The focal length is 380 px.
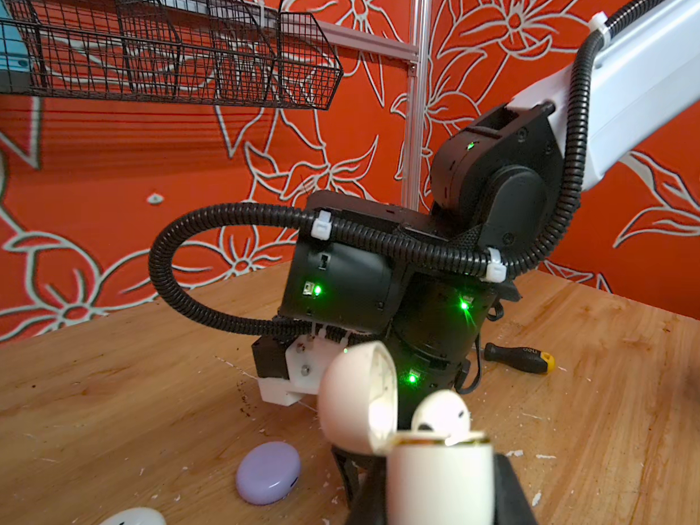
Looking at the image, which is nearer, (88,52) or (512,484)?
(512,484)

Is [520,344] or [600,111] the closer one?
[600,111]

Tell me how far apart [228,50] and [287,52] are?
10.4 centimetres

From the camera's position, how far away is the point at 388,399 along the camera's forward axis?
92 mm

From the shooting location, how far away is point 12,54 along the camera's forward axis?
1.297ft

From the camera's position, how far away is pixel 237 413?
1.390ft

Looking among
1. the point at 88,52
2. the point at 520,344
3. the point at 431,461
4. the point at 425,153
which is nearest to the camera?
the point at 431,461

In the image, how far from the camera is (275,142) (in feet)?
2.46

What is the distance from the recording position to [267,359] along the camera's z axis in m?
0.30

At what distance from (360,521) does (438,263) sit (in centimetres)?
13.6

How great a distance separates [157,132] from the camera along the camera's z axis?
629mm

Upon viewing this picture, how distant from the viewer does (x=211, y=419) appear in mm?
420

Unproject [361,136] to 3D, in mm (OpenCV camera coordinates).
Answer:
(34, -268, 879)

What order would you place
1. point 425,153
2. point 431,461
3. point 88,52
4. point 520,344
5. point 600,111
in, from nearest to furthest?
point 431,461, point 600,111, point 520,344, point 88,52, point 425,153

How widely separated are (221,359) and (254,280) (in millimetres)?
218

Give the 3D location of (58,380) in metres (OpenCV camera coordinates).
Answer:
(-0.298, 0.117, 0.489)

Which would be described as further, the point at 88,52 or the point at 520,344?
the point at 88,52

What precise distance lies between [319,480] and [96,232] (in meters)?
0.46

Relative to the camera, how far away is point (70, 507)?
1.142 ft

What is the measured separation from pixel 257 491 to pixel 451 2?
0.92 m

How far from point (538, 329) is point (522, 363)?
116 mm

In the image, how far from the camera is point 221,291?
0.68m

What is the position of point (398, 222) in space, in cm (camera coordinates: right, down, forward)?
(2.8, -2.0, 20.5)
